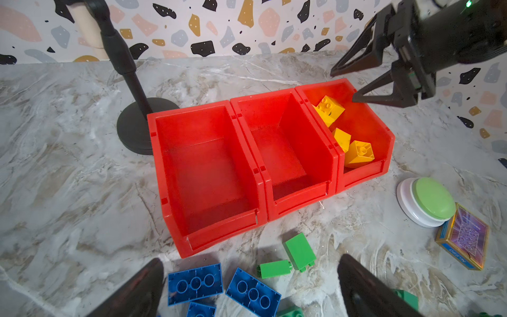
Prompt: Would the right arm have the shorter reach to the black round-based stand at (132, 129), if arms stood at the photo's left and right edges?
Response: No

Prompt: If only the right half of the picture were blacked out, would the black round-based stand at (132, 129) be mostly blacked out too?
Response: No

